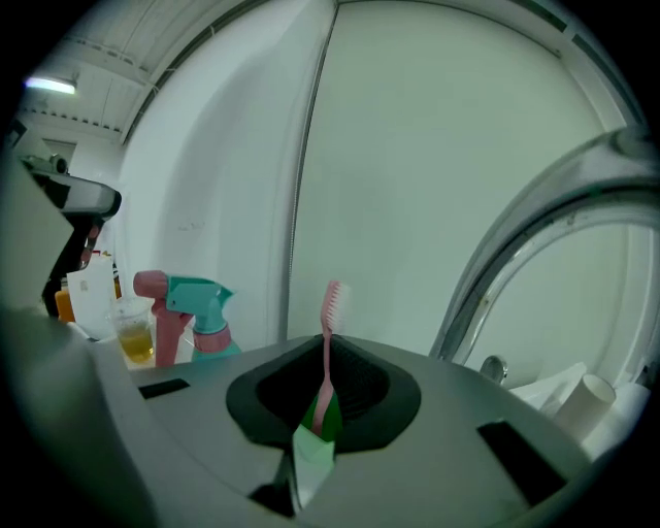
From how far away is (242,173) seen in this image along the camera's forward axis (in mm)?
216

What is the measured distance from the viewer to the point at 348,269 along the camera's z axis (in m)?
0.297

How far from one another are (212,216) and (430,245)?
36.5 cm

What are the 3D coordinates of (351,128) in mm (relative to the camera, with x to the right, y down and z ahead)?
(45, -284, 272)

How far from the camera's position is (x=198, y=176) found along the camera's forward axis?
0.645 ft

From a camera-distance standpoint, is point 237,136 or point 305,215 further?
point 305,215

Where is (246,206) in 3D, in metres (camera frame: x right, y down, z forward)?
(-0.141, -0.093, 0.238)

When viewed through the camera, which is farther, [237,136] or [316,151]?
[316,151]

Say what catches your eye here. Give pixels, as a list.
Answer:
- spray bottle [197,309]
- pink toothbrush [328,330]

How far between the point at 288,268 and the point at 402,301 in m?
0.249

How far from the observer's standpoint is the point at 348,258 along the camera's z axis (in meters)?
0.295

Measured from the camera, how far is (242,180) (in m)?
0.220

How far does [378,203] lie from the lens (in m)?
0.271

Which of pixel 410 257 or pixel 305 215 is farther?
pixel 305 215

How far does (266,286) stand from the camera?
12.19 inches

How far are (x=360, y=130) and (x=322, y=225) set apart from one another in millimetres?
221

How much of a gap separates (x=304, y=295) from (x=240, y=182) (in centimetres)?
24.8

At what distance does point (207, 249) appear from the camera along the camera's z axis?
210 mm
